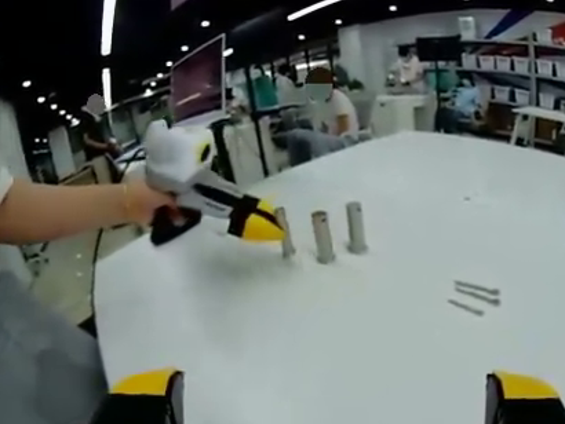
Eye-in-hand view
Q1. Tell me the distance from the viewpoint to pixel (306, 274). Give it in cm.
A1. 34.3 cm

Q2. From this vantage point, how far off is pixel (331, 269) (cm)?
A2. 34.4 cm

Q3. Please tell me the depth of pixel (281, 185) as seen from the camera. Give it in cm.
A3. 68.7 cm

